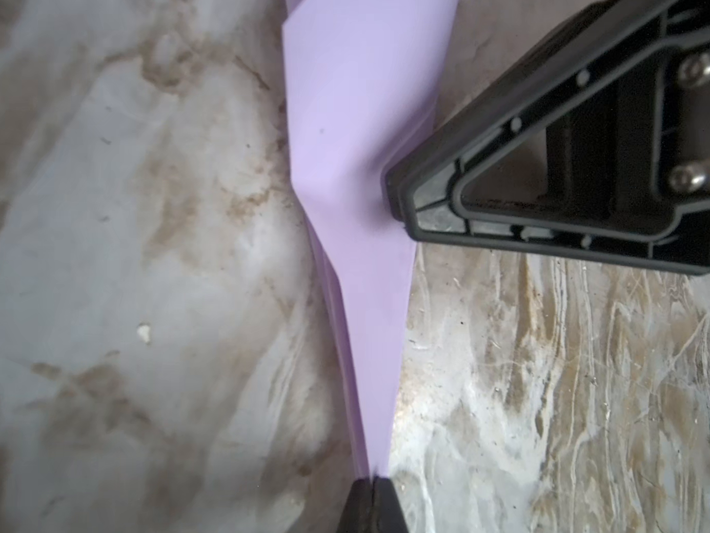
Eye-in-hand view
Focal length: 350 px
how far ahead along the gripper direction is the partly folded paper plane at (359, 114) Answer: 0.056 m
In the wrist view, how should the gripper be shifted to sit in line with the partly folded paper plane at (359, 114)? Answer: left by 0.003 m and up by 0.089 m
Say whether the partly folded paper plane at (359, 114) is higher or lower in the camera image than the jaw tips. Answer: higher
